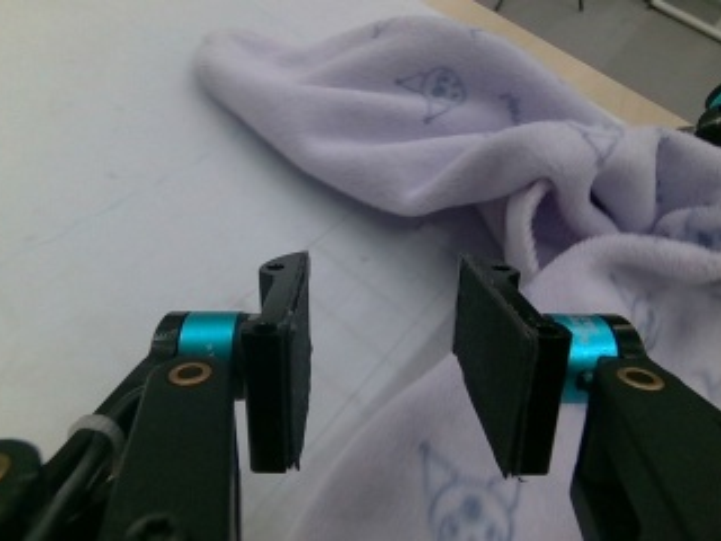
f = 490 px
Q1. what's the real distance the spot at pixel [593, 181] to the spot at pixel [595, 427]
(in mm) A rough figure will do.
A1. 123 mm

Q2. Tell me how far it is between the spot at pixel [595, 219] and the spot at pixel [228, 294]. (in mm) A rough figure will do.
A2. 128 mm

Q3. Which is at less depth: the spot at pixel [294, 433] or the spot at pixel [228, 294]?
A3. the spot at pixel [294, 433]

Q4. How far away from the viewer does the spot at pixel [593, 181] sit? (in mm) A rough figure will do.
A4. 169 mm

